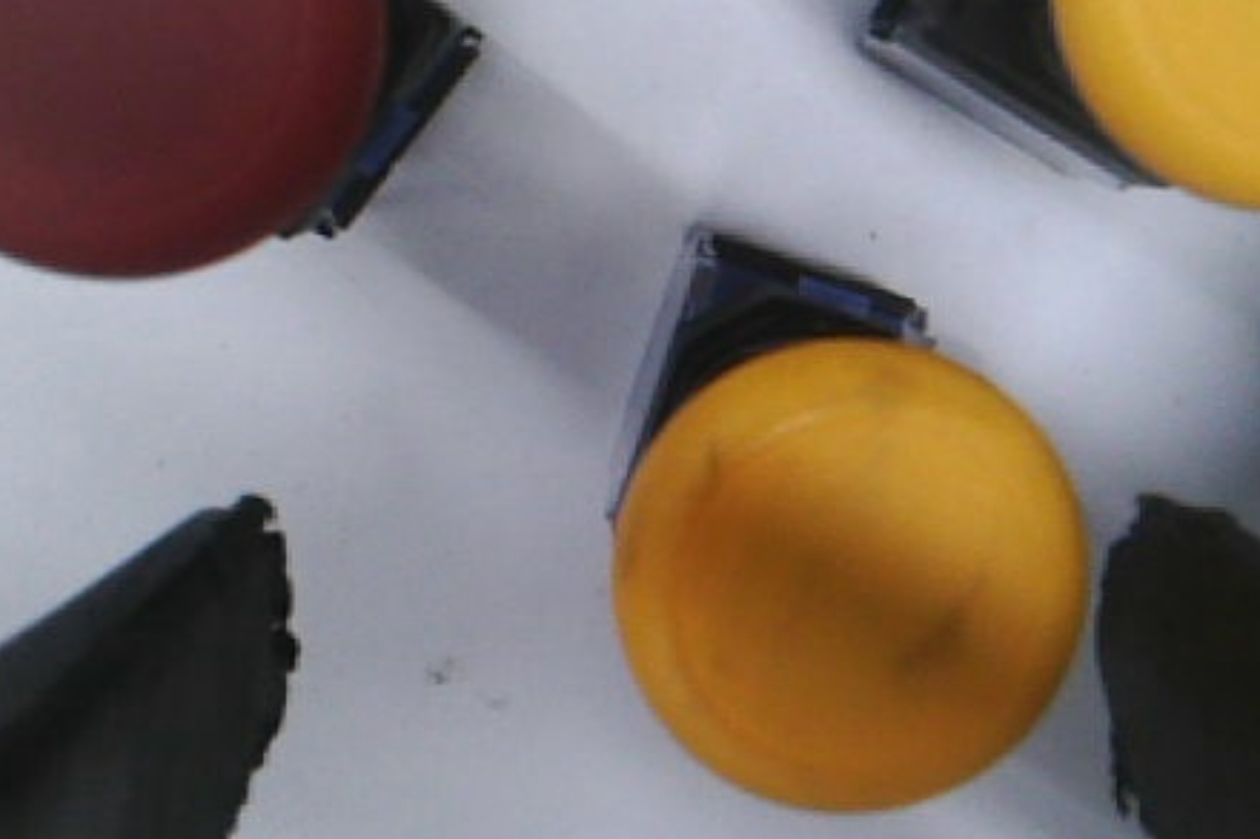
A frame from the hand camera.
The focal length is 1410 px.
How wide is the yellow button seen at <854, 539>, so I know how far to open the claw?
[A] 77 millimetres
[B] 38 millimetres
[B]
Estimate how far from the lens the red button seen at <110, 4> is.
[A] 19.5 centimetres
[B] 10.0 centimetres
[B]
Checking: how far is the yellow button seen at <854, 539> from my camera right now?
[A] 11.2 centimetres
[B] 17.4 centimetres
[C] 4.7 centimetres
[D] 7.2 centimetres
[A]
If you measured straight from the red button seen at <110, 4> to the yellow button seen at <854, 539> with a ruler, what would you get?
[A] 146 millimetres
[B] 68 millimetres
[B]
